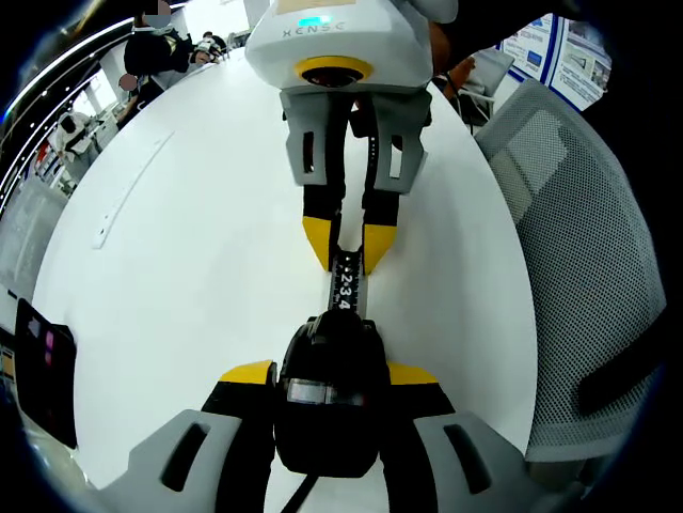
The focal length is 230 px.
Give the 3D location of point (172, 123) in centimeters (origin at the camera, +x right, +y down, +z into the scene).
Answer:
(-42.2, -35.2, 38.6)

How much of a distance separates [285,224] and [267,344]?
4.31 inches

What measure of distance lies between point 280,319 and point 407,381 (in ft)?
0.369

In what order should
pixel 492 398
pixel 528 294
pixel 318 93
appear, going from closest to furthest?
pixel 318 93 → pixel 492 398 → pixel 528 294

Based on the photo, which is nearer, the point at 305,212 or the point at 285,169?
the point at 305,212

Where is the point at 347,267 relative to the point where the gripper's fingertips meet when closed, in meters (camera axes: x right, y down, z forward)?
(0.005, -0.053, 0.060)

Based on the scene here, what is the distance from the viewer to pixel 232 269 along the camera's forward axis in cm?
19.0

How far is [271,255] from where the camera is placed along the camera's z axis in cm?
19.4

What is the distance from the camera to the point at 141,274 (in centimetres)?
19.3

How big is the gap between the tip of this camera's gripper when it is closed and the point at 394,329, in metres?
0.063

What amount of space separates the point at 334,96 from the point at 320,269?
131 millimetres

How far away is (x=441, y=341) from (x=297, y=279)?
128mm

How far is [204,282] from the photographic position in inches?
7.30

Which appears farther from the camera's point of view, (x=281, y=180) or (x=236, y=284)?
(x=281, y=180)

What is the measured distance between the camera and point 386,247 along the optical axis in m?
0.152

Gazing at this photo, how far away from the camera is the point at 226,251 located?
0.652ft

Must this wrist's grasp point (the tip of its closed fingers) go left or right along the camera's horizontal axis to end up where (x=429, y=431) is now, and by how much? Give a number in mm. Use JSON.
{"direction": "right", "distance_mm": 25}

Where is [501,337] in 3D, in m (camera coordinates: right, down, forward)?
(0.145, 0.068, 0.151)

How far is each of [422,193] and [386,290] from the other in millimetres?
114

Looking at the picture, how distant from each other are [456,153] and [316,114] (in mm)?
230

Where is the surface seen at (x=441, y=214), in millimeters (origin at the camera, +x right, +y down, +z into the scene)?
(106, -46, 207)

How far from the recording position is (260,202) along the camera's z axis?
0.732 ft

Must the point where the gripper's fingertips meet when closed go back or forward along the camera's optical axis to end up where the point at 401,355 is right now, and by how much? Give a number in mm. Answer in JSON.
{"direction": "forward", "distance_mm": 39}

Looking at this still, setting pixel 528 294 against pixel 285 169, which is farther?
pixel 285 169

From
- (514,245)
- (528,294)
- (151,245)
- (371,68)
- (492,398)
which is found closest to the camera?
(371,68)

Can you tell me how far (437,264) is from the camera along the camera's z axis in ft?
0.606

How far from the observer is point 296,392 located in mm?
70
